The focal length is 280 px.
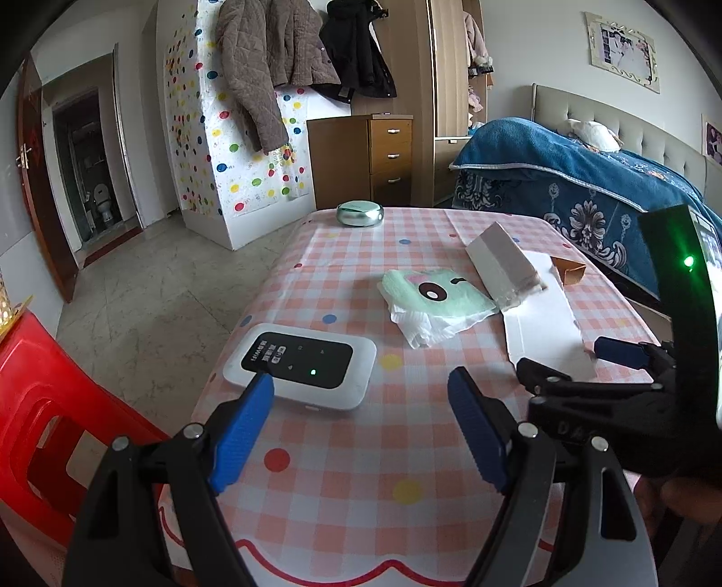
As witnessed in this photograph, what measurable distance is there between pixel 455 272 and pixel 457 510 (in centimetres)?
21.8

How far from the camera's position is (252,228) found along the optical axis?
135.9cm

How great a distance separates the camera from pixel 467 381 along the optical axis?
98mm

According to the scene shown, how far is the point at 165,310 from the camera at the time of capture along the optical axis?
0.980 m

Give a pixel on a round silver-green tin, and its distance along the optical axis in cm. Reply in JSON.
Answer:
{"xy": [359, 213], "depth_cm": 36.7}

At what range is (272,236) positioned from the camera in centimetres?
144.2

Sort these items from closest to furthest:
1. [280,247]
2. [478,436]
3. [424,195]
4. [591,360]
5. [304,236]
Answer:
[478,436]
[591,360]
[304,236]
[280,247]
[424,195]

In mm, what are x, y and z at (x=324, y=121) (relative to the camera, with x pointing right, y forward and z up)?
(-193, 1267, 997)

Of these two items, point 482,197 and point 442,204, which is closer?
point 482,197

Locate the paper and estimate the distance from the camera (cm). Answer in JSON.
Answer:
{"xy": [541, 325], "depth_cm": 19.3}

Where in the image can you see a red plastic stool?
(49,407)

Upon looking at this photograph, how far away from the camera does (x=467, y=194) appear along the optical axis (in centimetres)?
60.0

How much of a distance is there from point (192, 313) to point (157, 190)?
6.822ft

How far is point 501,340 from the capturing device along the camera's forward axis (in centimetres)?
19.4

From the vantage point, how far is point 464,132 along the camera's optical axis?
1621 mm

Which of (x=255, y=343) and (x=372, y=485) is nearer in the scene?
(x=372, y=485)

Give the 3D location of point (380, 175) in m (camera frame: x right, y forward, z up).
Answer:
(0.106, 1.333, 0.672)

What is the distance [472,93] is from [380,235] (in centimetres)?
236.6

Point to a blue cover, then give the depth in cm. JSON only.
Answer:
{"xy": [586, 190], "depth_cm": 39.1}

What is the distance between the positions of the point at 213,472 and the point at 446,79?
1.893 meters

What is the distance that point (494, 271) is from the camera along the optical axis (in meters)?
0.248
